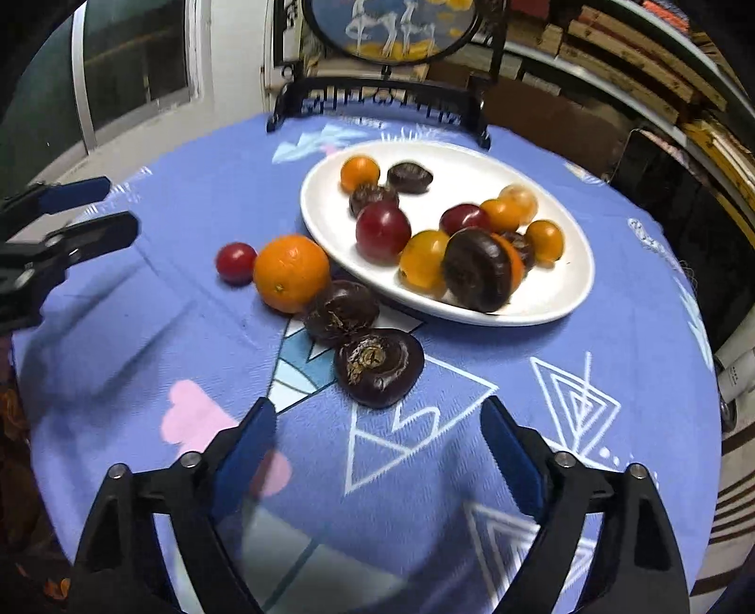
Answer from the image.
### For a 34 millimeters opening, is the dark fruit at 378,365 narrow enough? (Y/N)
N

